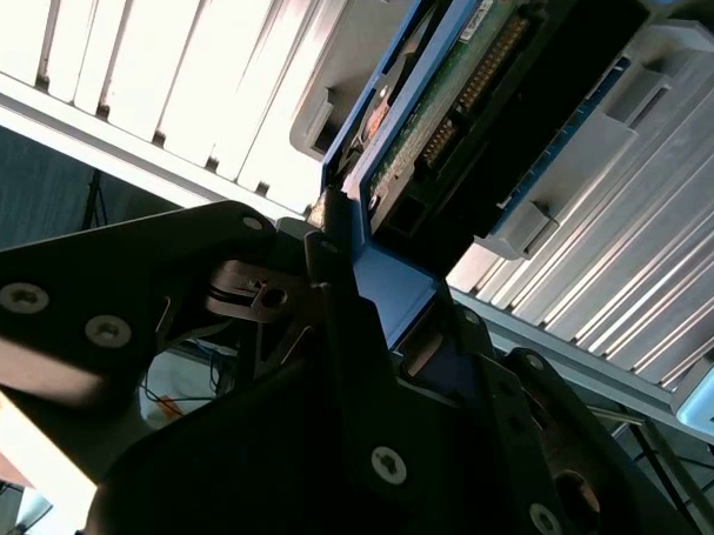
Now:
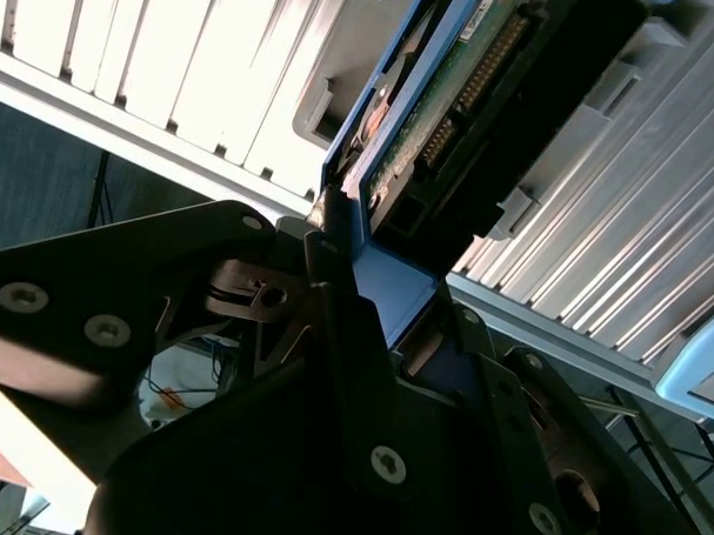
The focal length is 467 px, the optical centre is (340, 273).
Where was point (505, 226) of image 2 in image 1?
[519, 245]
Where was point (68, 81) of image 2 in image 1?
[45, 90]
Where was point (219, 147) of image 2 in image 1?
[210, 161]
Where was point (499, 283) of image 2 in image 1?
[511, 304]
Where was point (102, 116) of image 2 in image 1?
[83, 128]
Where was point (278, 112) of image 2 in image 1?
[275, 119]
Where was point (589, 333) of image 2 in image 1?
[606, 355]
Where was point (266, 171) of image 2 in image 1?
[261, 186]
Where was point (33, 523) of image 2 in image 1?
[29, 532]
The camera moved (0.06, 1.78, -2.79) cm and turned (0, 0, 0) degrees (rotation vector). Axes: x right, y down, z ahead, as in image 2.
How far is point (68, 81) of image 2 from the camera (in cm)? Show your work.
Match in image 1: (45, 90)
Lens distortion: small
With the camera's turn undone = (45, 90) rotated by (0, 0, 0) degrees = (45, 90)
Disparity in x = 45 - 68 = -23 px
Pixels from centre = 45 - 340 = -295 px
Depth = (focal length · move right - pixels from centre · move ahead) / disparity = (467 · 0.06 - (-295) · (-2.79)) / (-23) = (28.02 - 823.05) / (-23) = -795.03 / (-23) = 34.6 cm
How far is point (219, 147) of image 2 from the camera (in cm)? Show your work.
Match in image 1: (210, 161)
Lens distortion: small
With the camera's turn undone = (210, 161) rotated by (0, 0, 0) degrees = (210, 161)
Disparity in y = 161 - 147 = 14 px
Pixels from centre = 161 - 273 = -112 px
Depth = (focal length · move down - pixels from centre · move ahead) / disparity = (467 · 1.78 - (-112) · (-2.79)) / 14 = (831.26 - 312.48) / 14 = 518.78 / 14 = 37.1 cm
